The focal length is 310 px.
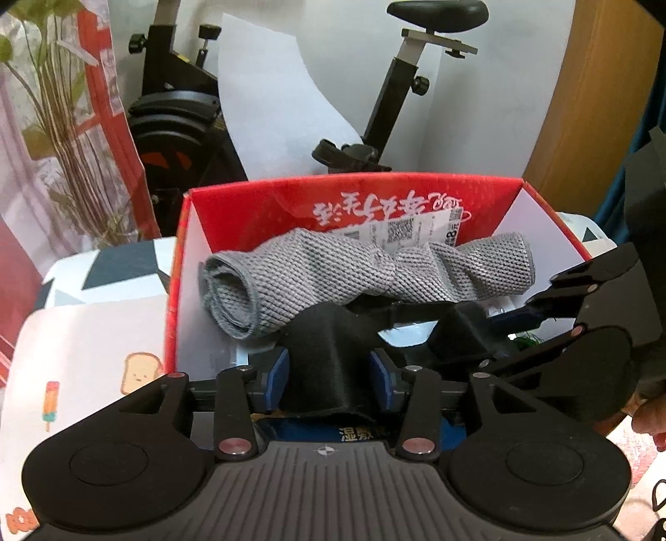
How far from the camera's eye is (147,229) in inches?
25.63

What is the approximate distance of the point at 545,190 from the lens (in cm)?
55.3

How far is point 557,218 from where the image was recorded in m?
0.222

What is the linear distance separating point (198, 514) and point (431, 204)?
10.43 inches

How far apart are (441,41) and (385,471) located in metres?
0.849

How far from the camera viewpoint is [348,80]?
852 mm

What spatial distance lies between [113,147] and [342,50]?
2.379ft

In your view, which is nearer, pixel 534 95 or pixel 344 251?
pixel 344 251

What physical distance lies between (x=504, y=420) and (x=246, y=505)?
61mm

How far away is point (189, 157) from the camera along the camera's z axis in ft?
2.250

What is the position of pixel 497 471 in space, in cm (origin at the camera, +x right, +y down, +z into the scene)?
(3.4, 3.8, 4.7)

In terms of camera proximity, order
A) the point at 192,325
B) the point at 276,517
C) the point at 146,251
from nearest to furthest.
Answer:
the point at 276,517 → the point at 192,325 → the point at 146,251

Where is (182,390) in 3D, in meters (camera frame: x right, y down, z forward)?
(-0.044, 0.033, 0.084)

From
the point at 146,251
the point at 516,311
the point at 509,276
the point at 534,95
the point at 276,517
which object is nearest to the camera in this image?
the point at 276,517

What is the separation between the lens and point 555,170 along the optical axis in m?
0.512

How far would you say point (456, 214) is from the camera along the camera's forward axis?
0.268 metres

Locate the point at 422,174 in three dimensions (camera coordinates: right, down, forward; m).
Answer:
(0.077, -0.086, 0.233)

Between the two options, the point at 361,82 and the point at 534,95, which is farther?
the point at 361,82

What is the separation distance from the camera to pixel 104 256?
13.11 inches

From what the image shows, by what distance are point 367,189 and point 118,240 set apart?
516 mm

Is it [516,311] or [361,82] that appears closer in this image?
[516,311]

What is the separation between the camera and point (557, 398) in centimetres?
9.4

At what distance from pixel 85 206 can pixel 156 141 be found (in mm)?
325
